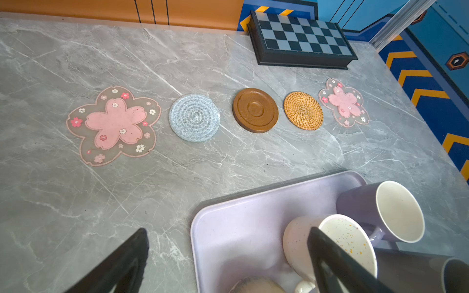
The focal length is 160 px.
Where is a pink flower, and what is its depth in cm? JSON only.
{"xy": [114, 124], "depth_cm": 30.5}
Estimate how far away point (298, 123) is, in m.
0.395
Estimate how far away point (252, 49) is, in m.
0.470
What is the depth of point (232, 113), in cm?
37.2
